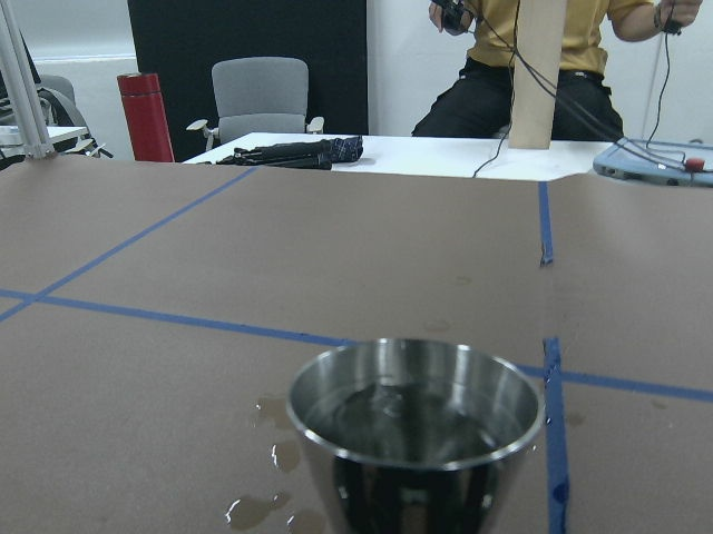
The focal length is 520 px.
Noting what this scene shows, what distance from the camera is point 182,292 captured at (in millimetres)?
428

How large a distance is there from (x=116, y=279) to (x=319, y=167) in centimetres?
66.5

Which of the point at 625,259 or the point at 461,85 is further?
the point at 461,85

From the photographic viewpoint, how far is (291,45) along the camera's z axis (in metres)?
2.333

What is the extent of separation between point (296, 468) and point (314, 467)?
68 mm

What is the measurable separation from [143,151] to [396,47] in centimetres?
180.0

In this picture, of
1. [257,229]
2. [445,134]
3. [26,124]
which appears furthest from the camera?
[445,134]

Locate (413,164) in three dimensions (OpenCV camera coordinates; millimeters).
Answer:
(123, -231, 1128)

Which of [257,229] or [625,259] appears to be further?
[257,229]

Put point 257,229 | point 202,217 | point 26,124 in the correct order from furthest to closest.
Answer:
point 26,124 > point 202,217 > point 257,229

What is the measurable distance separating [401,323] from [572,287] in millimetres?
146

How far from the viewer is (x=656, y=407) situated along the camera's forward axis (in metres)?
0.287

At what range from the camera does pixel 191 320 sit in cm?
38.6

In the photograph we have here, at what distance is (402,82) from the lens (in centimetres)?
243.5

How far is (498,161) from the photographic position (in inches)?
44.11

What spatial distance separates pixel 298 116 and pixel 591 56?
50.98 inches

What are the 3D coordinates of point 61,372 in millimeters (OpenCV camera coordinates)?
(-191, 66, 335)

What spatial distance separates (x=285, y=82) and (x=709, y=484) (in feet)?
7.716

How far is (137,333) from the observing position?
374 millimetres

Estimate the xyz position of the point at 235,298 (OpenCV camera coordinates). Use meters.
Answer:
(-0.097, 0.023, 0.415)

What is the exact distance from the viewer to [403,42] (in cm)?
235.4

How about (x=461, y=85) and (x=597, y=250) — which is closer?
(x=597, y=250)

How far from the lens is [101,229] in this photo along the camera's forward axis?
0.561 metres
